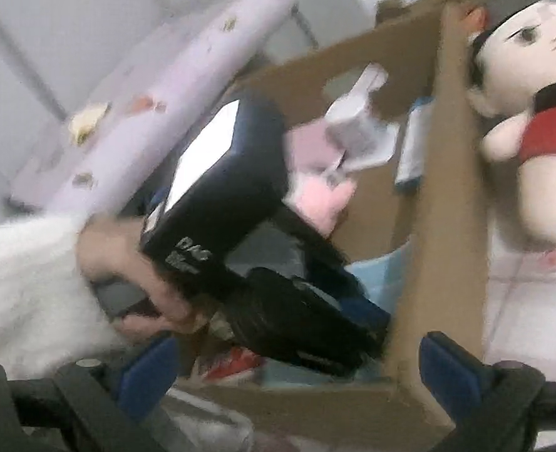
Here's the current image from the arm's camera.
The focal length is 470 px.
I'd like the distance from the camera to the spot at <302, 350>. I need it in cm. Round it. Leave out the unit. 24
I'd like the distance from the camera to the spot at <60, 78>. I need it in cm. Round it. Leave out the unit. 122
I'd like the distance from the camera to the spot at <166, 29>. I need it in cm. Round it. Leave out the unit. 127
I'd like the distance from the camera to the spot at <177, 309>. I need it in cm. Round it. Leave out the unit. 26
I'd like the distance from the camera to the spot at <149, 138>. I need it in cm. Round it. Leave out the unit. 87
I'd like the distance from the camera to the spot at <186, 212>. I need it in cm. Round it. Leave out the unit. 21
